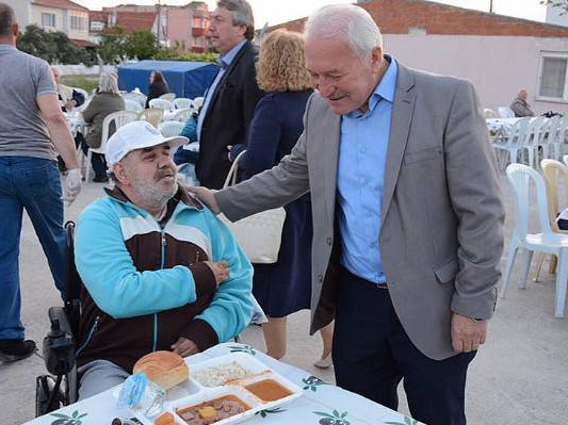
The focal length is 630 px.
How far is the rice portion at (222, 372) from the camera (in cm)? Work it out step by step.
Edges: (195, 380), (248, 369)
True size ≈ 13.8 cm
Apparent size = √((248 - 195)² + (380 - 369)²) = 54 px
Depth = focal length · true size / apparent size = 630 · 13.8 / 54 = 161.0 cm
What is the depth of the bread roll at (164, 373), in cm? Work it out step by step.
Edges: (132, 370), (189, 370)
True size ≈ 13.4 cm
Apparent size = 189 - 132 = 57 px
Depth = focal length · true size / apparent size = 630 · 13.4 / 57 = 148.1 cm
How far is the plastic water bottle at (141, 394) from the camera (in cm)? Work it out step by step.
Edges: (122, 382), (160, 414)
True size ≈ 11.0 cm
Apparent size = √((160 - 122)² + (414 - 382)²) = 50 px
Depth = focal length · true size / apparent size = 630 · 11.0 / 50 = 138.6 cm
